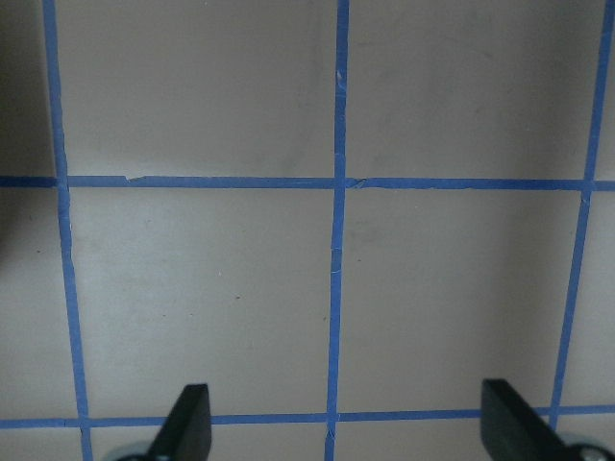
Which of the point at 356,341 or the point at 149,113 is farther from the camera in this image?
the point at 356,341

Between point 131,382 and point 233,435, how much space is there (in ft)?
0.390

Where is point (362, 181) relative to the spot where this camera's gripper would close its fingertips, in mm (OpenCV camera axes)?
(39, -106, 262)

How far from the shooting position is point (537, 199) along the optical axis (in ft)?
1.433

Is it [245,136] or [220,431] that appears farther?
[220,431]

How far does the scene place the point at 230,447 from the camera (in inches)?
18.39

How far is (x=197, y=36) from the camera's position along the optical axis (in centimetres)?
38.9

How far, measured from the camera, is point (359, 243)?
43.5 centimetres

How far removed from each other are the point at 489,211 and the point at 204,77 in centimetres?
29.7

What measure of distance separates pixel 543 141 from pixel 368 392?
304mm

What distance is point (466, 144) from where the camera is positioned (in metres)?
0.422

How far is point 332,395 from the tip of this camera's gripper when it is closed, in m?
0.324

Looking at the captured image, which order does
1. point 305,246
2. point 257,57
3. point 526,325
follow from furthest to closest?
point 526,325
point 305,246
point 257,57

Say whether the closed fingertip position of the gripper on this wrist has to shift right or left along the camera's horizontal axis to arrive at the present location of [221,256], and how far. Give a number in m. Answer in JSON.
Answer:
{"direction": "left", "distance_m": 0.096}

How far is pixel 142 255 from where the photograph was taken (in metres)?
0.422

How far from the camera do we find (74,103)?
0.392 meters

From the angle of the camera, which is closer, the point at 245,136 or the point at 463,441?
the point at 245,136

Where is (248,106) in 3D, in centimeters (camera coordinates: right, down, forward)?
(-5.4, -11.4, 40.3)

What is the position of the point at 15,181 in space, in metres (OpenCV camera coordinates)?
(-0.265, -0.045, 0.401)

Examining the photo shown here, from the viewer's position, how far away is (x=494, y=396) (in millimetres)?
134

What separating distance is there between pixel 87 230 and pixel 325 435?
31.6 cm

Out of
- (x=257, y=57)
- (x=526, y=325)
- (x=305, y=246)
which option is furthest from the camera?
(x=526, y=325)

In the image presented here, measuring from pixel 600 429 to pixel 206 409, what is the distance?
1.728 ft

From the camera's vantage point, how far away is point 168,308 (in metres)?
0.434

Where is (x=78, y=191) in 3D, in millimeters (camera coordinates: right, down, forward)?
(-210, -37, 407)

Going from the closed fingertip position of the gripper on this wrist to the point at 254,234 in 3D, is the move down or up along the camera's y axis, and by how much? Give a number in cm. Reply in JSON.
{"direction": "up", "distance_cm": 5.5}

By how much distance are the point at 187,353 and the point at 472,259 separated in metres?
0.298
